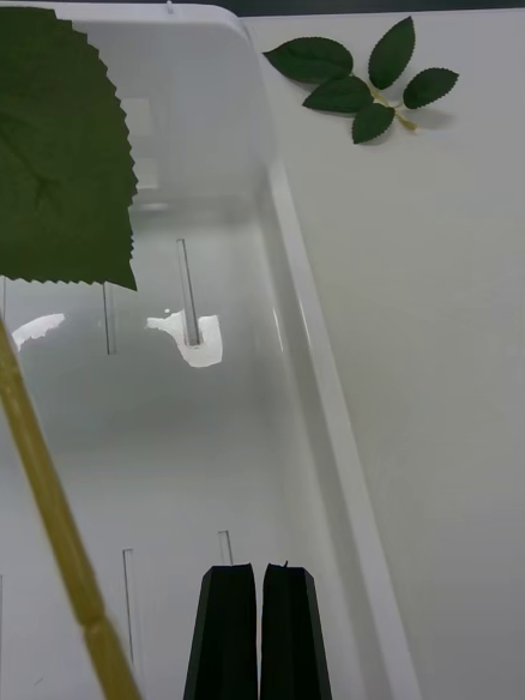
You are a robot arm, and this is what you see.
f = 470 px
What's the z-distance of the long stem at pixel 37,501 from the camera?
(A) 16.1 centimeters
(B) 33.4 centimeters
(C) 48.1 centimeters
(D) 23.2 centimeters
D
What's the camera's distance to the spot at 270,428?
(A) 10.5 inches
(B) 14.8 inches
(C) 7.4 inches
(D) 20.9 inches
A
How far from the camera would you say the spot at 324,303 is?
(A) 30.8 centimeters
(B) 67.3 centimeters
A
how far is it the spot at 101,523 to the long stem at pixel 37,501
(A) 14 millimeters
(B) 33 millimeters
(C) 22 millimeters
B
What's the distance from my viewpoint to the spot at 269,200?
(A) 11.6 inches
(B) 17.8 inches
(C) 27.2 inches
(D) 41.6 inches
A
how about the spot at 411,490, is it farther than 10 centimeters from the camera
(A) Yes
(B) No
A
